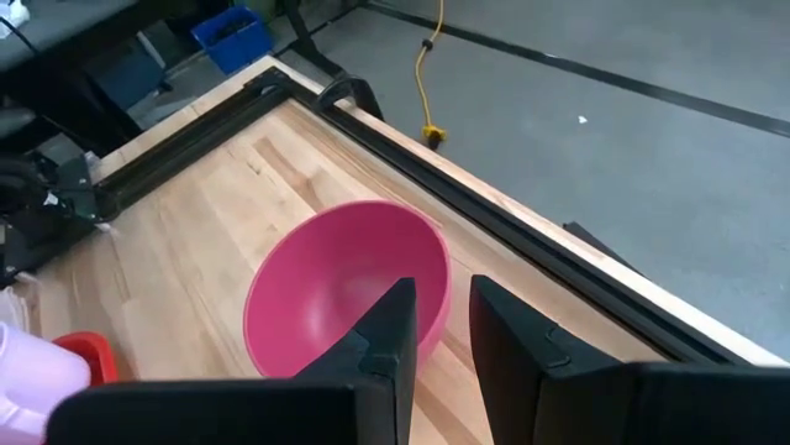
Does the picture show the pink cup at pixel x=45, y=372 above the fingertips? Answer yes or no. No.
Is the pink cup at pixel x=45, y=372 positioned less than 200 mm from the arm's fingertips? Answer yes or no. No.
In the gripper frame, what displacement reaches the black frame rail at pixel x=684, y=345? Right 167 mm; down 104 mm; forward 112 mm.
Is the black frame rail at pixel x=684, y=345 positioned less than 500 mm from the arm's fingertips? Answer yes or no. Yes.
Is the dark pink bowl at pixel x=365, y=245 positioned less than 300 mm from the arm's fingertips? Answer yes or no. Yes.
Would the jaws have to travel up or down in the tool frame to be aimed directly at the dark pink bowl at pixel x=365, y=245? Down.
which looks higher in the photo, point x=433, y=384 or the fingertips The fingertips.
